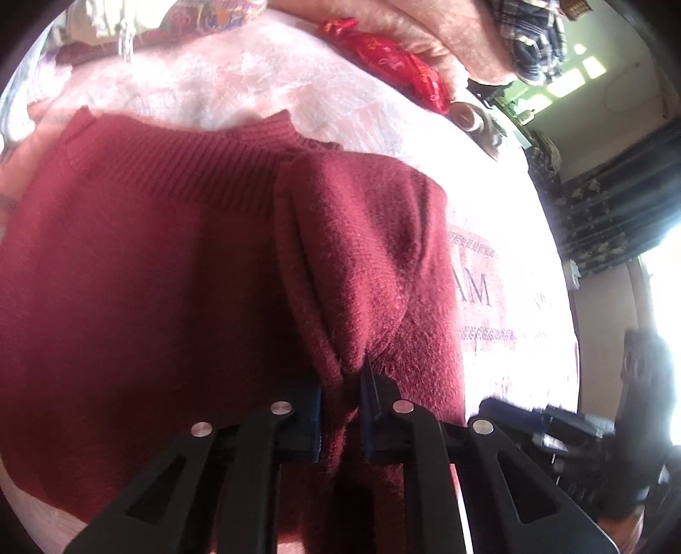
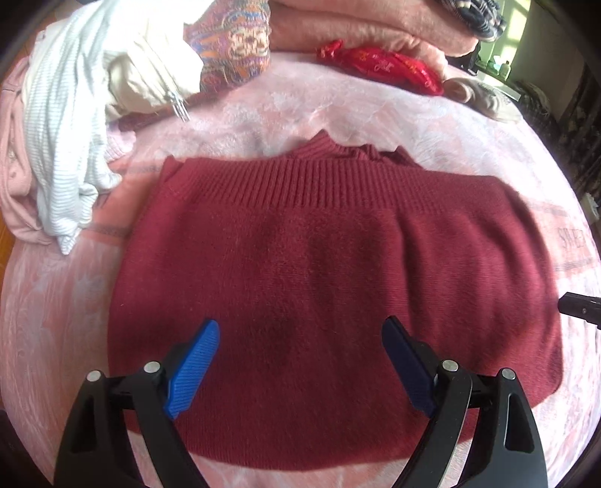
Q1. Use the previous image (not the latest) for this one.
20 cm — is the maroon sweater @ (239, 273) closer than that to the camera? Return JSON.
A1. {"answer": true}

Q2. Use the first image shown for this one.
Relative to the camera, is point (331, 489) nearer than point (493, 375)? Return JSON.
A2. {"answer": true}

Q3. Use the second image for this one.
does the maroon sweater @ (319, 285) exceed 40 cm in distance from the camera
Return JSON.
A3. {"answer": false}

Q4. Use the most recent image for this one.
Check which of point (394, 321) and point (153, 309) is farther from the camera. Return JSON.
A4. {"answer": "point (153, 309)"}

